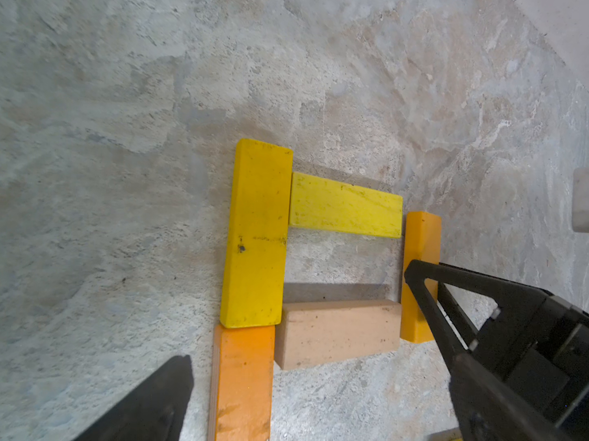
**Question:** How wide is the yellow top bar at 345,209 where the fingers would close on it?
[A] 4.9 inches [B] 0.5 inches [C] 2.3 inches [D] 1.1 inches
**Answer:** [D]

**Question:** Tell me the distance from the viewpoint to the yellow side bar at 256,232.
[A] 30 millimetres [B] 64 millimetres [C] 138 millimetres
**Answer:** [C]

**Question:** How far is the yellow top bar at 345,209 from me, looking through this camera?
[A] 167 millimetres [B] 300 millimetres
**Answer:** [A]

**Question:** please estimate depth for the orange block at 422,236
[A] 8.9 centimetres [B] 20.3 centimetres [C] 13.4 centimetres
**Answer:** [B]

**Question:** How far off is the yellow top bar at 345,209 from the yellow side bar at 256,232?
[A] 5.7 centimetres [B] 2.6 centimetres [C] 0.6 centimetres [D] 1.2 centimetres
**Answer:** [A]

